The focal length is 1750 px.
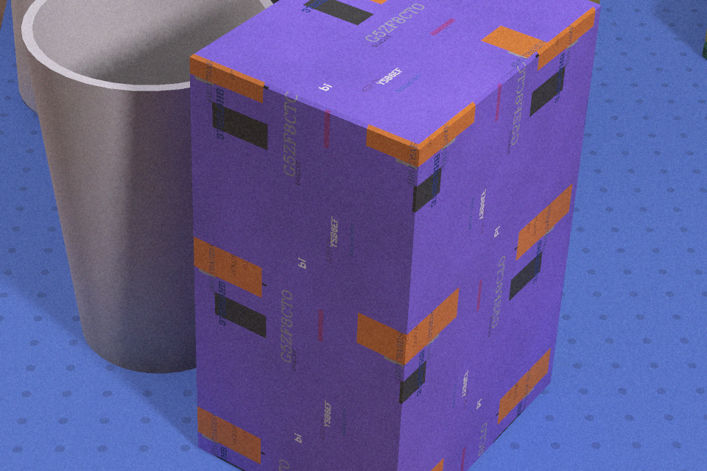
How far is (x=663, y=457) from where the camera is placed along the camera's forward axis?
510 mm

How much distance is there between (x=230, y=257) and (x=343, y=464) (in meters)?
0.064

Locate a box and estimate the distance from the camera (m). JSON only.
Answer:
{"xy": [382, 226], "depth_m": 0.417}

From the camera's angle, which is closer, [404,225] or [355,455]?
[404,225]

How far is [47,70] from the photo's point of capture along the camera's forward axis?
0.469 meters

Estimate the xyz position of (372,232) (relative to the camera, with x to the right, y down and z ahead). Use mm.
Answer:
(4, -1, 421)

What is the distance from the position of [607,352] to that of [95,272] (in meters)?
0.161

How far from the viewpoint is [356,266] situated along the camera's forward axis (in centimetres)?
42.9

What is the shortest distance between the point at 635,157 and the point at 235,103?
0.249 m

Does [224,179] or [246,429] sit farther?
[246,429]

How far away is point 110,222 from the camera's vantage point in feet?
1.618

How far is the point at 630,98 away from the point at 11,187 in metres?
0.236

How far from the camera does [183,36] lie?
52.6cm

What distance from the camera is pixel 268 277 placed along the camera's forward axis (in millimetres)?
451

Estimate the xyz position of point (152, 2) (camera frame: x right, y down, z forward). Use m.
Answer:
(-0.060, -0.069, 0.521)

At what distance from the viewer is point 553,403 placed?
1.729 ft

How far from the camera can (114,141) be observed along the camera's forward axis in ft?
1.550
